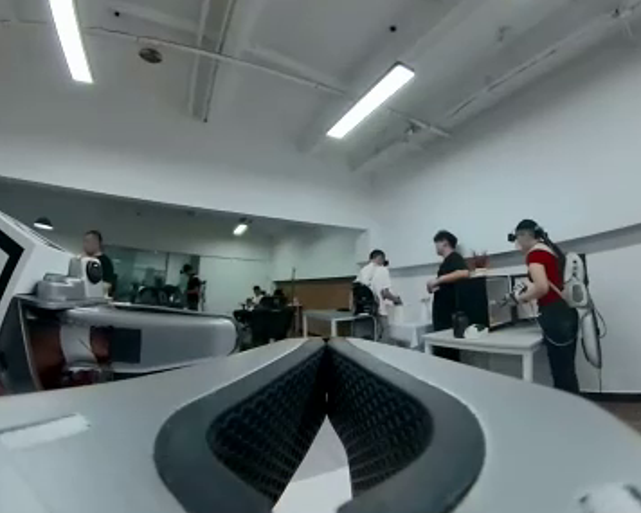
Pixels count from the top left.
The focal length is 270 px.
The actual distance between the spot at column 553, row 62 and the spot at column 521, row 278 is close to 6.7 ft.
Looking at the spot at column 222, row 123 and the spot at column 188, row 222, what sits nearer the lens is the spot at column 222, row 123.
Looking at the spot at column 204, row 198 and the spot at column 553, row 62, the camera sits closer to the spot at column 553, row 62.
The spot at column 521, row 278 sits 7.2 ft from the camera.
The distance from the camera to the spot at column 506, row 225 is 7.8 ft.
The spot at column 134, row 195 has a depth from the camera of 9.1 ft.
